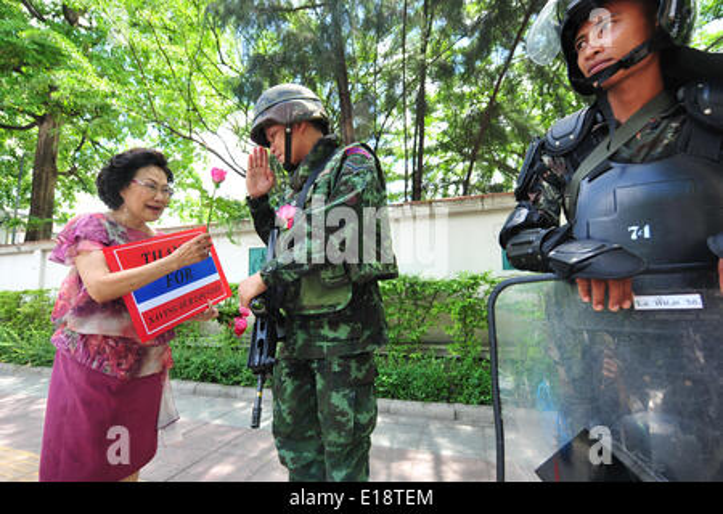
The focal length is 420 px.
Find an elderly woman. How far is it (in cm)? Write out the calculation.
Position in the image: (105, 334)
Opposite edges: (92, 479), (137, 148)
Size in the image = √((137 - 92)² + (479 - 148)²) = 334 px
Physical size ≈ 122.5 cm
Depth = focal length × physical size / size in the image = 420 × 122.5 / 334 = 154.0 cm
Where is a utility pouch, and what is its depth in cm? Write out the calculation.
Position in the image: (323, 291)
Opposite edges: (293, 310), (347, 277)
Size in the image = √((347 - 293)² + (310 - 277)²) = 63 px
Physical size ≈ 21.9 cm
Depth = focal length × physical size / size in the image = 420 × 21.9 / 63 = 146.0 cm
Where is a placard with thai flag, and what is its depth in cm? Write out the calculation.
Position in the image: (171, 286)
Opposite edges: (110, 269), (230, 294)
Size in the image = √((230 - 110)² + (294 - 269)²) = 123 px
Physical size ≈ 48.3 cm
Depth = focal length × physical size / size in the image = 420 × 48.3 / 123 = 164.9 cm
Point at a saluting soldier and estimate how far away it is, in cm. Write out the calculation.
Position in the image: (320, 283)
Opposite edges: (304, 87), (336, 479)
Size in the image = √((336 - 304)² + (479 - 87)²) = 393 px
Physical size ≈ 135.4 cm
Depth = focal length × physical size / size in the image = 420 × 135.4 / 393 = 144.7 cm
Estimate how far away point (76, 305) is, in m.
1.53
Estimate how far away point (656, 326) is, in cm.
99.1
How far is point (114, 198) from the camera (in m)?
1.67
